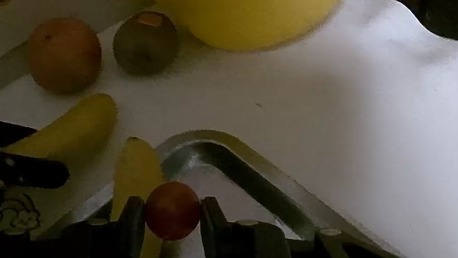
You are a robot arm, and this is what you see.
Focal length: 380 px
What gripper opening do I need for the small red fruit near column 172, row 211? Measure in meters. Somewhere near 0.022 meters.
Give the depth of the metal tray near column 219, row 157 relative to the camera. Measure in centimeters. It's roughly 25.7 centimeters from the lens.
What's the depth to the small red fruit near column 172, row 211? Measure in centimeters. Approximately 13.7 centimeters.
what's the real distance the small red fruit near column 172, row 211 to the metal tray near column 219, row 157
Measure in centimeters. Roughly 12.4 centimeters in a straight line.
